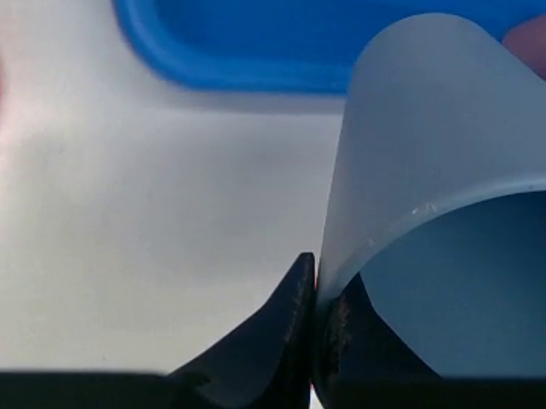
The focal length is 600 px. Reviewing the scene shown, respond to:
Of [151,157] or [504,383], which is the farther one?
[151,157]

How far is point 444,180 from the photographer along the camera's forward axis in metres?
0.105

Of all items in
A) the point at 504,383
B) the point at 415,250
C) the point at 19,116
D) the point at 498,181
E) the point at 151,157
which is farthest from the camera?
the point at 151,157

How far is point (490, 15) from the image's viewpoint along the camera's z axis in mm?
553

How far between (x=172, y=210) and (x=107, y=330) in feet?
0.324

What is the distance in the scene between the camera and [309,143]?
1.643ft

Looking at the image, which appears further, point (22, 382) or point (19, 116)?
point (19, 116)

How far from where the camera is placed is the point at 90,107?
0.440 meters

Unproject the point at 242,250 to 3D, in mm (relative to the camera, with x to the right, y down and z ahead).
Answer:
(-23, 36, 487)

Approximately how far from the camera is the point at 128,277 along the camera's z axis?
457 mm

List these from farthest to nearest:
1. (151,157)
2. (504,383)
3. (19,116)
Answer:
(151,157), (19,116), (504,383)

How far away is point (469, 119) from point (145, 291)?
373mm

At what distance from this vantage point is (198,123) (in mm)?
467

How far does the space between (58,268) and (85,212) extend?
0.043 meters

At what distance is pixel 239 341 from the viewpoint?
9.1cm

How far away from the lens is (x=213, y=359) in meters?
0.085

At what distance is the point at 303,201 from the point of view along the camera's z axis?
19.76 inches

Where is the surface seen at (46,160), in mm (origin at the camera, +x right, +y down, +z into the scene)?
(-154, -31, 433)

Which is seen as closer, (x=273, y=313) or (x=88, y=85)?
(x=273, y=313)

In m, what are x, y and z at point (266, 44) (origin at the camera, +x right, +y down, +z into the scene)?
(-0.004, -0.127, 0.477)

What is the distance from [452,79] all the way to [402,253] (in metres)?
0.063

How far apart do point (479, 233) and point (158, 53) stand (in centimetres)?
19.1

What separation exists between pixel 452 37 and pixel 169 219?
0.314 meters
